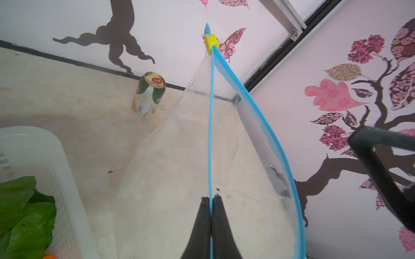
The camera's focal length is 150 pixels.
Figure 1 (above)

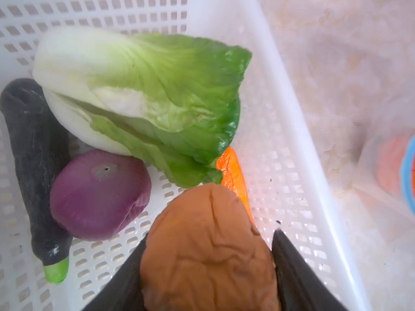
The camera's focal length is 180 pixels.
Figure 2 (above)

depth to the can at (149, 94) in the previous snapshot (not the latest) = 364 mm.
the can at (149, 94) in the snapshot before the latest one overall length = 120 mm.
